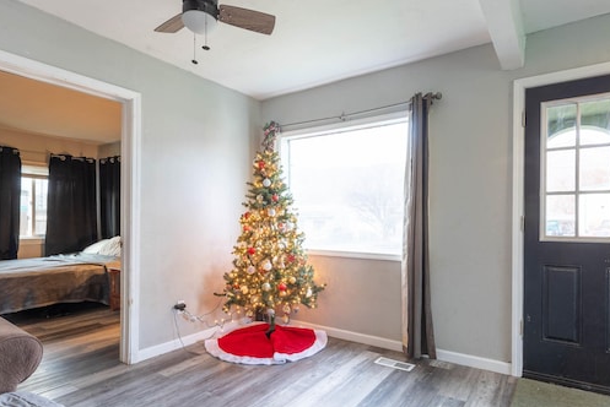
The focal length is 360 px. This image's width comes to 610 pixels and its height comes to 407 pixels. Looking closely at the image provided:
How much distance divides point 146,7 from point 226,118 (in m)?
1.43

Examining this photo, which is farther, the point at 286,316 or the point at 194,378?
the point at 286,316

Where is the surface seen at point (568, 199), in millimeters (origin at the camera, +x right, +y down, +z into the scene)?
(1869, -28, 2467)

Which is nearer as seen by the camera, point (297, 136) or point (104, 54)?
point (104, 54)

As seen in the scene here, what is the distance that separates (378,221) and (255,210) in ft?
3.81

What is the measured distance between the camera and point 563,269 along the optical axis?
2.45 metres

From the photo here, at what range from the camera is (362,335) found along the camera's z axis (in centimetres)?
334

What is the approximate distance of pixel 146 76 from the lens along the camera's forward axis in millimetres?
3142

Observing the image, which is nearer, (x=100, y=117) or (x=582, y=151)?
(x=582, y=151)

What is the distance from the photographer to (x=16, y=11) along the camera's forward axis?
2443mm

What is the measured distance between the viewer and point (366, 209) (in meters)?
3.49

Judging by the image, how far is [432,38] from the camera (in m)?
2.75

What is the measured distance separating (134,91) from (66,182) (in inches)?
162

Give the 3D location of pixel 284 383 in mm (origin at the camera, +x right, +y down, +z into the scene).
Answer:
(-146, 1304, 2552)

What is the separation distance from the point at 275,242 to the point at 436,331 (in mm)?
1593

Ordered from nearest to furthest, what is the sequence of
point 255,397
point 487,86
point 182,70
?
point 255,397, point 487,86, point 182,70

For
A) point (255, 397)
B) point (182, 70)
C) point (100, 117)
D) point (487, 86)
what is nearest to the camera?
point (255, 397)

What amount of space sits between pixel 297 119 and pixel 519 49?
213 centimetres

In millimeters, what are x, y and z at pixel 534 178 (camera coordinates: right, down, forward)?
(1690, -182, 2584)

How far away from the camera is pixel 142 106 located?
3.11 metres

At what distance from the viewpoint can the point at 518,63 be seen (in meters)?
2.58

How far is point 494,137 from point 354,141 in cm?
130

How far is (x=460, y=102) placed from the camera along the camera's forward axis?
290cm
